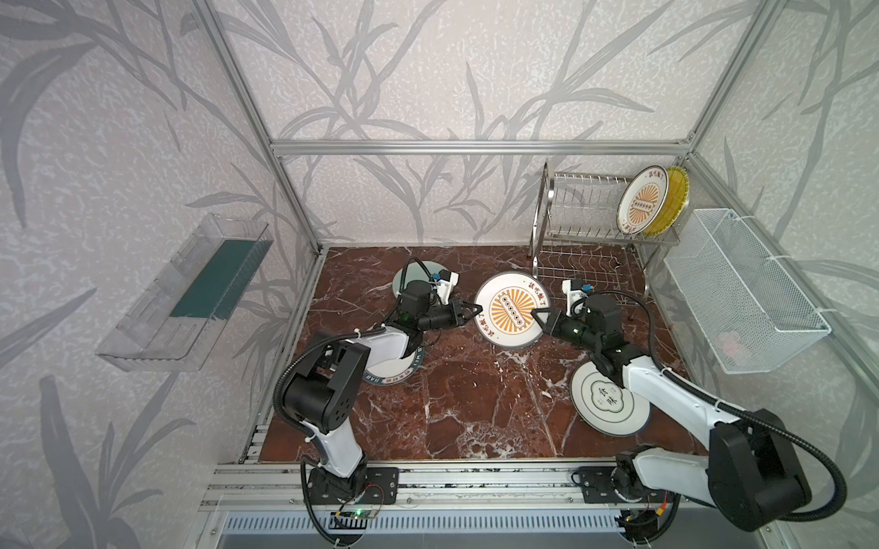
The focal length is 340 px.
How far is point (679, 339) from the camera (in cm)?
105.1
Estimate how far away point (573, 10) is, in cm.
74.8
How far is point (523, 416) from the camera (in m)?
0.854
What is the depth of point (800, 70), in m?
0.684
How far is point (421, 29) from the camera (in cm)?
77.1
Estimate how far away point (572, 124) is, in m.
0.945
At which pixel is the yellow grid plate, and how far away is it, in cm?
(679, 185), 80.7 cm
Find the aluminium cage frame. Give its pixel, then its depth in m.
(277, 148), 0.961 m
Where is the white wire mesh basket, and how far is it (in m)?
(766, 326), 0.612 m
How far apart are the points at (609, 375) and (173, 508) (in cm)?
89.9
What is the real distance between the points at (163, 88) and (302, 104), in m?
0.299
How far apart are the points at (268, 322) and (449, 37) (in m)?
0.907
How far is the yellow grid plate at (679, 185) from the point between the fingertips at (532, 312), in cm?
46.4
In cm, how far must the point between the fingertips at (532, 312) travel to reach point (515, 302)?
5.0
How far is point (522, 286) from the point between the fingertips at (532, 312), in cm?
7.2
